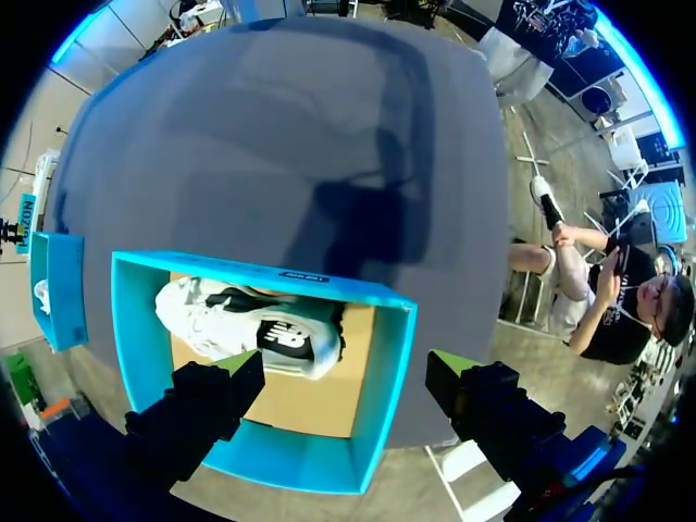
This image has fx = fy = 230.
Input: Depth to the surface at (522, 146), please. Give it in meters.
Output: 1.167 m
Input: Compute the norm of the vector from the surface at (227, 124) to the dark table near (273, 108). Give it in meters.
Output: 0.089 m
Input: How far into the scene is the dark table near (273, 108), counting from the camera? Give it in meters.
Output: 0.321 m
